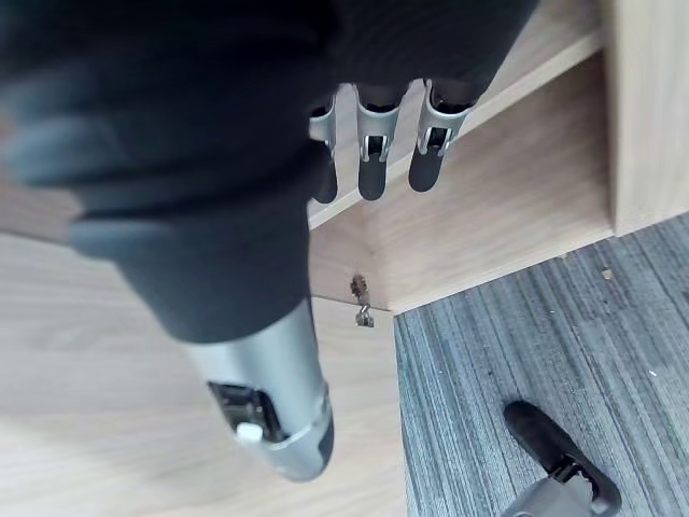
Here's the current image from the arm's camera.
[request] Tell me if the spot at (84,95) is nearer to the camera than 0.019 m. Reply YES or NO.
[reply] NO
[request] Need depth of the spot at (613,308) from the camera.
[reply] The range from the camera to the spot at (613,308) is 0.523 m.
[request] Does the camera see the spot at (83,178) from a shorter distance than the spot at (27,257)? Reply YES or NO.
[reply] YES
